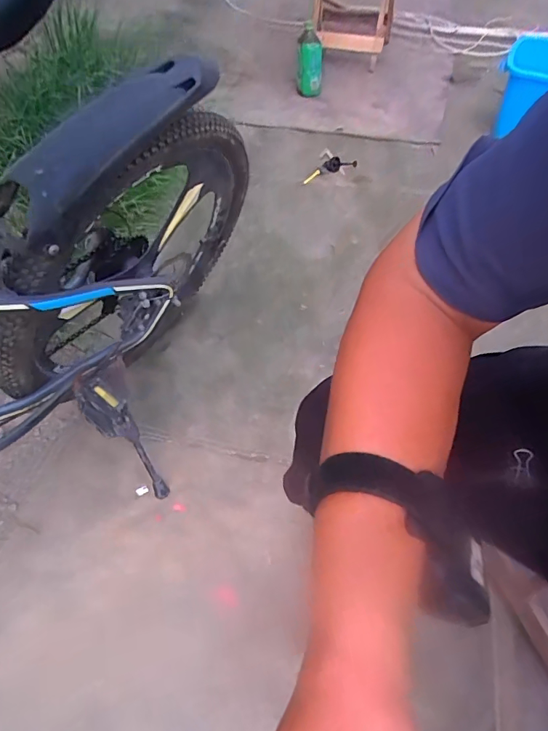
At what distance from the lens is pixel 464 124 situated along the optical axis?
4.844 feet

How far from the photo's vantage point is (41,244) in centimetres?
47.6

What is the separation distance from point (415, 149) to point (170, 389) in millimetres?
1028

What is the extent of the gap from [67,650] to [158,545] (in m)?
0.18

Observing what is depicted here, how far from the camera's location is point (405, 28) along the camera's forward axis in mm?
1846

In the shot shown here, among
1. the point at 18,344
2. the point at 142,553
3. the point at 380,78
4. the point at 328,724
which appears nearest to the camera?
the point at 328,724

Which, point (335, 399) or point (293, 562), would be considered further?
point (293, 562)

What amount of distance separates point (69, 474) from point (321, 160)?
1.08 meters

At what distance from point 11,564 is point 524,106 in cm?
166.3

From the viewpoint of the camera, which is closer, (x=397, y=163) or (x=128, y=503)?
(x=128, y=503)

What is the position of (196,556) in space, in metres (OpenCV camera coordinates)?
(-0.124, 0.307, 0.751)

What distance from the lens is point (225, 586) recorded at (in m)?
0.73

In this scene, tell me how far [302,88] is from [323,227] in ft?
2.19

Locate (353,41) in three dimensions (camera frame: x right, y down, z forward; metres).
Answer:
(0.269, -1.096, 1.588)

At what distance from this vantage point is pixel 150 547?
0.76m

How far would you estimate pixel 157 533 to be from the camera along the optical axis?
77.0 cm

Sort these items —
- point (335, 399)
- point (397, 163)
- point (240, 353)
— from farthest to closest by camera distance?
1. point (397, 163)
2. point (240, 353)
3. point (335, 399)

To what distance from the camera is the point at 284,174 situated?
1.33 m

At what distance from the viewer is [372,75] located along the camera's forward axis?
1.63 meters

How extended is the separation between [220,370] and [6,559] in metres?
0.49

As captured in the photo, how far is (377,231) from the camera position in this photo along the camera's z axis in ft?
3.74

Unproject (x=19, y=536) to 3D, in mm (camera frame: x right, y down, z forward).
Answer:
(-414, 278, 763)

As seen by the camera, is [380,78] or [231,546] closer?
[231,546]
